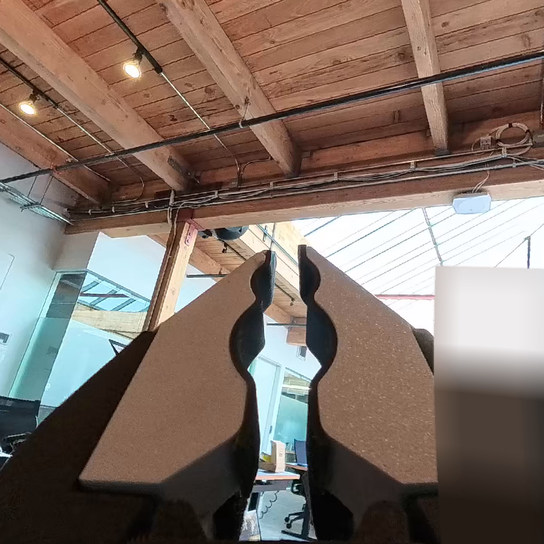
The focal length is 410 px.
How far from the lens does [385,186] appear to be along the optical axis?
10.366 ft

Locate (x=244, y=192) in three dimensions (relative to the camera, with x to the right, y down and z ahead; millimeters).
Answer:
(-243, -721, 3775)

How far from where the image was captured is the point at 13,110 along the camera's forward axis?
4.002 m

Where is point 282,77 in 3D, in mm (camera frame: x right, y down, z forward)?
(86, -1391, 2994)

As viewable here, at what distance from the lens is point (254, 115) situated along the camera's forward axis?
304.7cm

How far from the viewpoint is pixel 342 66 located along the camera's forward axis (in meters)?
2.805

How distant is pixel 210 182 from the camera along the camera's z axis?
13.721 ft

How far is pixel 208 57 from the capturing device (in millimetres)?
2644

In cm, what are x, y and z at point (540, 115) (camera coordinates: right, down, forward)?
(181.6, -105.3, 272.4)

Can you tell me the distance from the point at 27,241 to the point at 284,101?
3385 mm

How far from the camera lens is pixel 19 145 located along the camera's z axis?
4076mm

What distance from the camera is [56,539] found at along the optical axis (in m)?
0.057

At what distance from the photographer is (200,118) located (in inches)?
140.33
